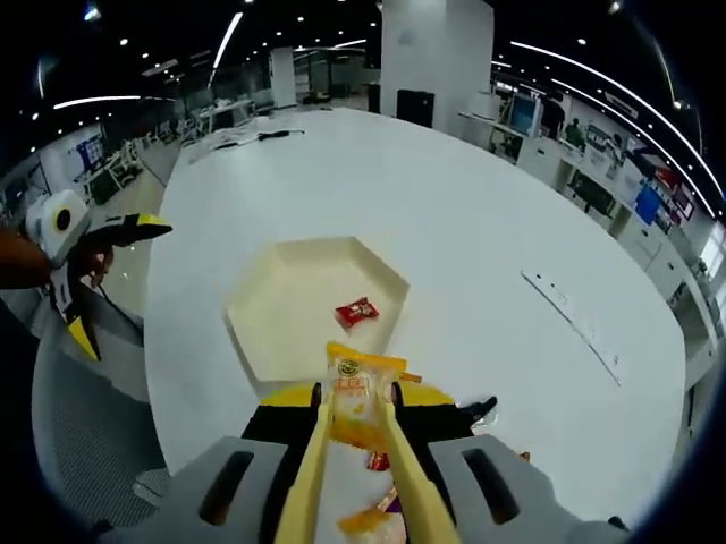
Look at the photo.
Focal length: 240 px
Given point (478, 326) and point (521, 433), return the one farther from the camera. Reply in plain English.
Point (478, 326) is further.
Tell which is farther away: point (373, 169) or point (334, 228). Reply in plain English.
That would be point (373, 169).
Point (298, 311) is how far from point (255, 278)? Reply in plain English.
Roughly 76 mm in a straight line.
Depth to point (298, 311), please. Reply in plain English.
About 287 mm from the camera.
Where along the depth axis is point (220, 155), counting from the camera? Reply in plain English.
764 mm from the camera.
